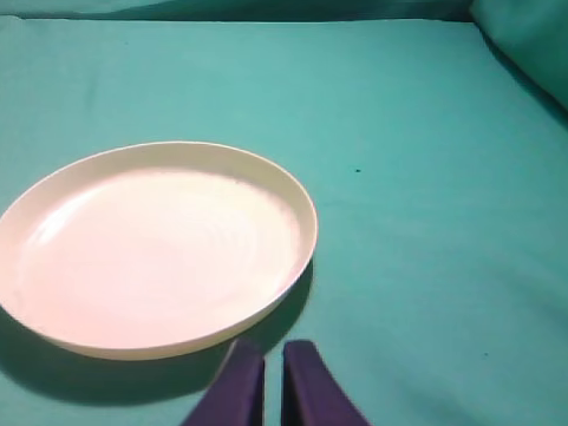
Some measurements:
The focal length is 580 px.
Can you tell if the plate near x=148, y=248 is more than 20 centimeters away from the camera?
yes
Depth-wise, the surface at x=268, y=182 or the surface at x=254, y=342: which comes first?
the surface at x=254, y=342
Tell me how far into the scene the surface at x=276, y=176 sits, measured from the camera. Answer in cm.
38.2 centimeters
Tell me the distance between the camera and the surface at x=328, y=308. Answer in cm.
31.4 centimeters
